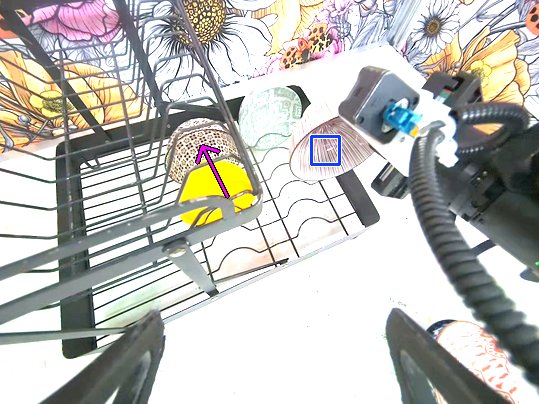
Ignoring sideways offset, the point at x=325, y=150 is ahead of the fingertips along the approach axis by 24 centimeters.
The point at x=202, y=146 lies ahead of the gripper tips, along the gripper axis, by 25 centimeters.
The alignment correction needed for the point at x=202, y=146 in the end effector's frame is 10 centimeters to the left and 0 centimeters up.
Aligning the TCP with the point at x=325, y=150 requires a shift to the right.
